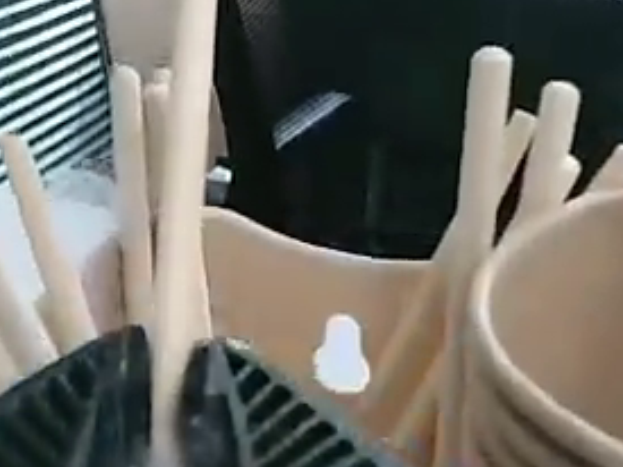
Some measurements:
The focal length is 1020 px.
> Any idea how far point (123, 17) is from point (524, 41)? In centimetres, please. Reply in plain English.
The distance from point (123, 17) to point (524, 41) is 58.3 cm.
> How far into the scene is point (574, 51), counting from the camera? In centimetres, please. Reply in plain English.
The camera is separated from point (574, 51) by 55.7 cm.
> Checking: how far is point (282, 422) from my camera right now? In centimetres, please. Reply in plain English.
In this image, the depth of point (282, 422) is roughly 11.3 cm.
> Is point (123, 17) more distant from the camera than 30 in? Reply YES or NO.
YES.
